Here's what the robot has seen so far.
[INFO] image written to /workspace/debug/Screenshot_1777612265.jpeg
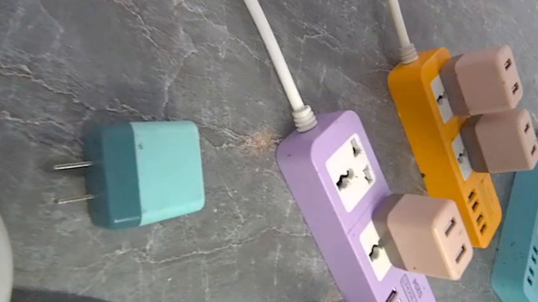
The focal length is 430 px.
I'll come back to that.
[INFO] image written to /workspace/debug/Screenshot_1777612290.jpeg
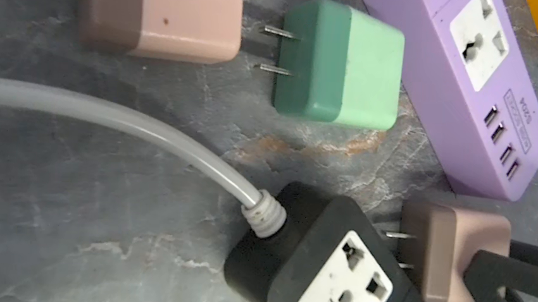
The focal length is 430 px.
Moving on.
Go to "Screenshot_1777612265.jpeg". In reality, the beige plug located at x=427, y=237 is 55 mm wide.
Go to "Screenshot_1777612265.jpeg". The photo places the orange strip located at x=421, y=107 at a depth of 329 mm.
